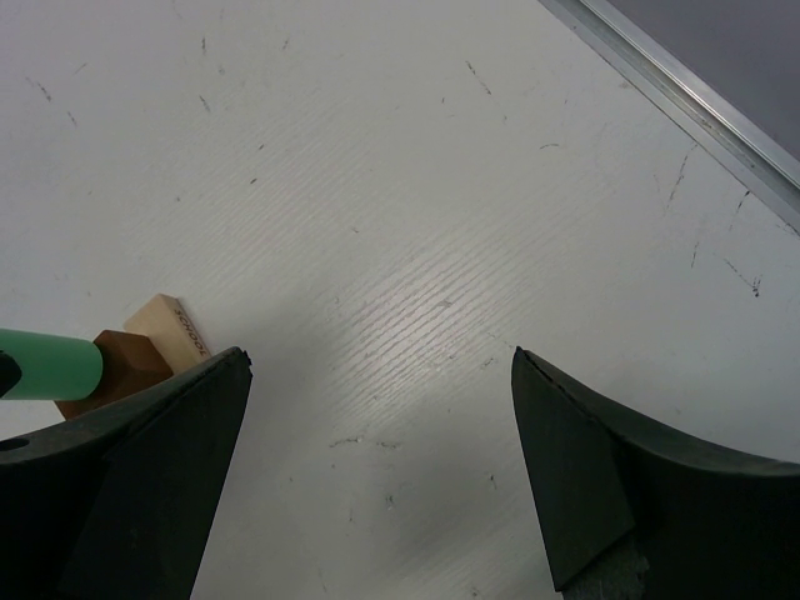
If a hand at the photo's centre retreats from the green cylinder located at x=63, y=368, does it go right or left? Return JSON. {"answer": "right"}
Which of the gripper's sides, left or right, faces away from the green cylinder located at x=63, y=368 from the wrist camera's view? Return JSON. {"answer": "right"}
